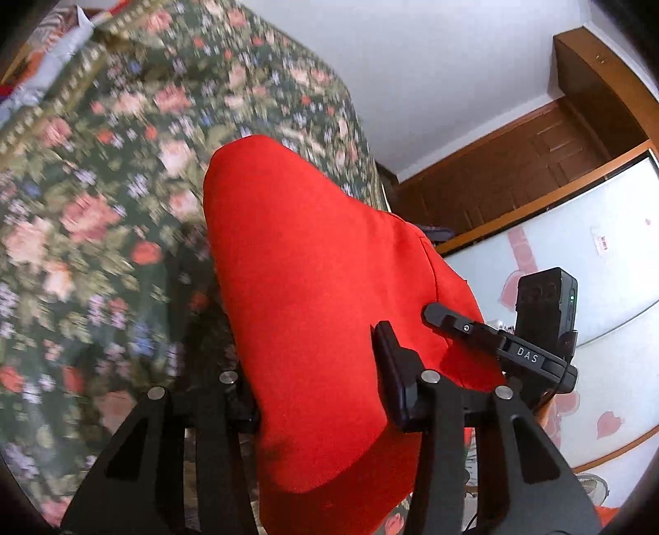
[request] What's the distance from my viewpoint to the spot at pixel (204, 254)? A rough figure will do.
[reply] 0.23 meters.
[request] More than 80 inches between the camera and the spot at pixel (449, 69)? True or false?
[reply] False.
